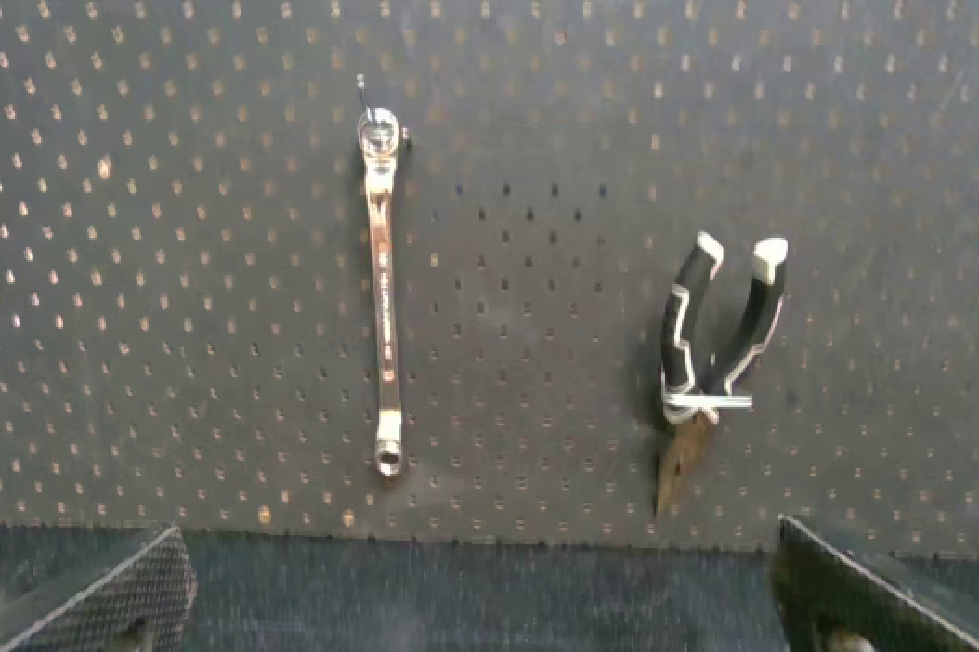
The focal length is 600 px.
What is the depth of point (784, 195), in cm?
31.9
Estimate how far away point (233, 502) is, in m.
0.373
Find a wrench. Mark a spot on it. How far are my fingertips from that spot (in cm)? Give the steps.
Where the fingertips would meet: pixel (468, 558), depth ≈ 9.6 cm
Wrench: pixel (381, 294), depth ≈ 33.3 cm
Forward = object depth - fingertip depth = 33.3 - 9.6 = 23.7 cm
Right of the fingertips ≈ -4.7 cm
Down from the fingertips ≈ -5.9 cm
Distance = √(forward² + right² + down²) = √(23.7² + (-4.7)² + (-5.9)²) = 24.9 cm
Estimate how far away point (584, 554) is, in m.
0.362
